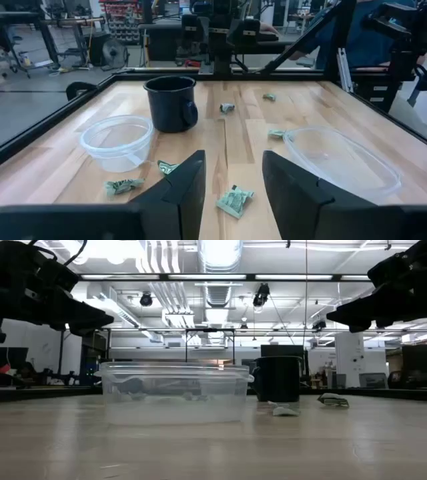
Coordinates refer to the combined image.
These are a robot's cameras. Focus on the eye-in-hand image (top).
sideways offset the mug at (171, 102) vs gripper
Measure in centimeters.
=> Something like 9.0 cm left.
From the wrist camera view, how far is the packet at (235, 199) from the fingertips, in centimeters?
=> The gap is 16.8 cm.
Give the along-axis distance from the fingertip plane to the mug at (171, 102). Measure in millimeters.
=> About 278 mm, forward only.
